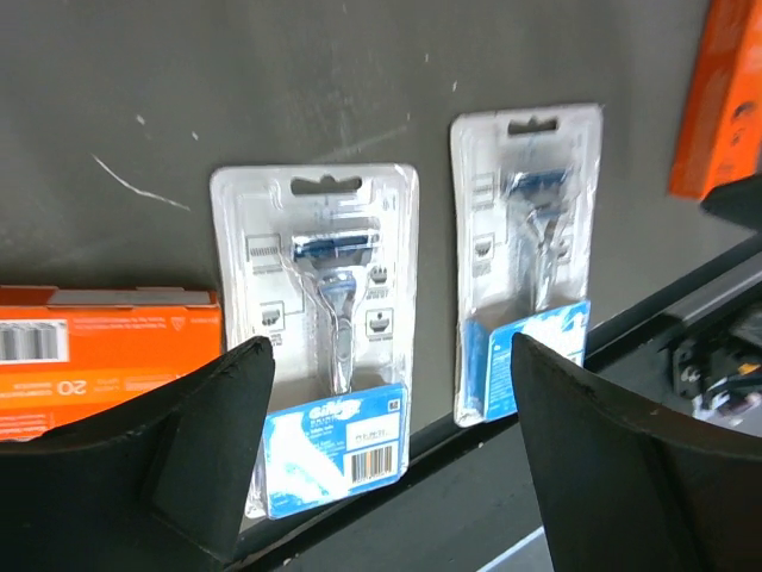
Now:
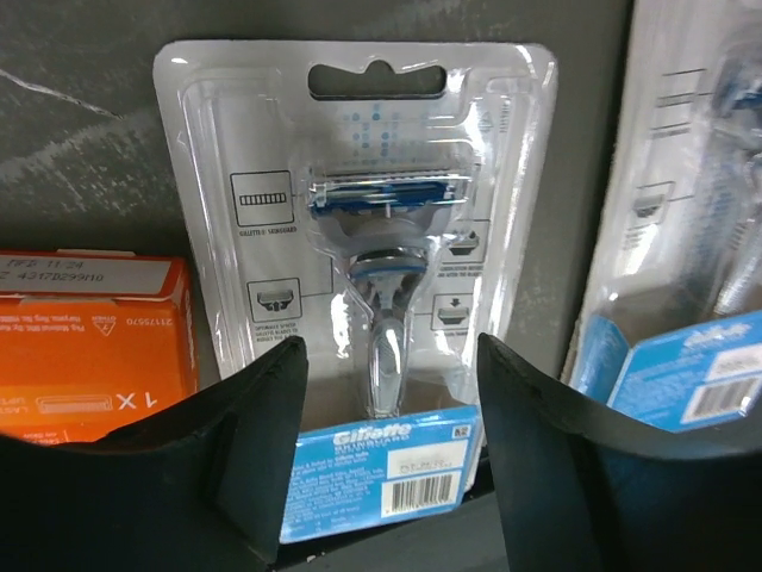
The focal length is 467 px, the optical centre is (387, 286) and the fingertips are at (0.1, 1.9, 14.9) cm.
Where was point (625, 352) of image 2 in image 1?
[487, 339]
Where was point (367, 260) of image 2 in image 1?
[327, 282]
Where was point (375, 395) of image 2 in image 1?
[335, 378]
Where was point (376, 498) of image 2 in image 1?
[340, 470]
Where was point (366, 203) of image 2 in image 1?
[324, 248]
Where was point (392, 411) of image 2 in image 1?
[346, 389]
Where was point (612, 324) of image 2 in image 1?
[477, 324]
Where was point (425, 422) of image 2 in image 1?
[369, 397]
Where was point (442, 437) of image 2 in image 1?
[381, 411]
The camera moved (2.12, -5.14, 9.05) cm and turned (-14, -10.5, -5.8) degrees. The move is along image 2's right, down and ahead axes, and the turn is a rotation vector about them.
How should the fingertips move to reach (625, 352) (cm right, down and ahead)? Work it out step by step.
In image 1: (487, 339)
Lens distortion: small
With the camera's turn undone = (487, 339) rotated by (14, 10.5, 5.8) degrees = (581, 239)
Shift in y = 239 − 352 = -113 px
Pixels from centre = 239 − 286 = -47 px
Depth = (focal length × move down − pixels from centre × move ahead) / shift = (467 × (-5.14) − (-47) × 9.05) / (-113) = (-2400.38 − (-425.35)) / (-113) = -1975.03 / (-113) = 17.5 cm
Right of the camera = (x − centre x) × depth / focal length = (625 − 387) × 17.5 / 467 = 8.9 cm
Down from the camera = (y − centre y) × depth / focal length = (352 − 286) × 17.5 / 467 = 2.5 cm
From the fingertips = (right, down, depth) − fingertips = (8.9, 2.5, 17.5) − (0.1, 1.9, 14.9) = (8.8, 0.6, 2.6) cm
Between the fingers? no
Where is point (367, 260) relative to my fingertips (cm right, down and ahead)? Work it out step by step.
In image 1: (327, 282)
Lens distortion: small
With the camera's turn undone = (327, 282) rotated by (14, 10.5, 5.8) degrees = (419, 164)
Shift in y = 164 − 260 = -96 px
Pixels from centre = 164 − 286 = -122 px
Depth = (focal length × move down − pixels from centre × move ahead) / shift = (467 × (-5.14) − (-122) × 9.05) / (-96) = (-2400.38 − (-1104.1)) / (-96) = -1296.28 / (-96) = 13.5 cm
Right of the camera = (x − centre x) × depth / focal length = (367 − 387) × 13.5 / 467 = -0.6 cm
Down from the camera = (y − centre y) × depth / focal length = (260 − 286) × 13.5 / 467 = -0.8 cm
From the fingertips = (right, down, depth) − fingertips = (-0.6, -0.8, 13.5) − (0.1, 1.9, 14.9) = (-0.7, -2.7, -1.4) cm
Between the fingers? no
